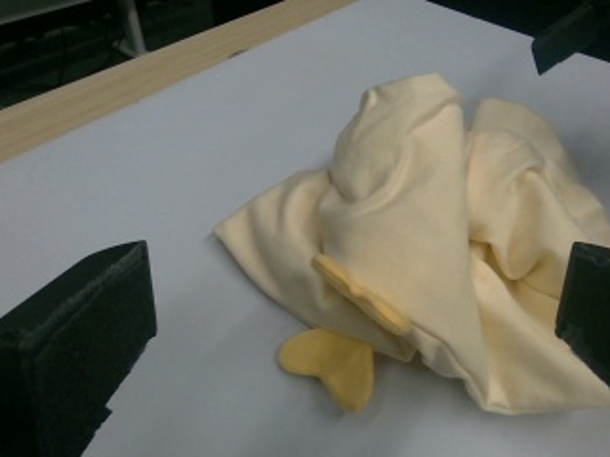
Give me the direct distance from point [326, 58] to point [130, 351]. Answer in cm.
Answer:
38.6 cm
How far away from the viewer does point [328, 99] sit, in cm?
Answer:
35.9 cm
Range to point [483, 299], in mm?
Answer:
186 mm
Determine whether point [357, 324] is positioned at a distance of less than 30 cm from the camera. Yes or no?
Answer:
Yes
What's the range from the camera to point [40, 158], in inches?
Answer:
11.2 in
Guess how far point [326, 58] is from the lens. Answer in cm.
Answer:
40.9 cm
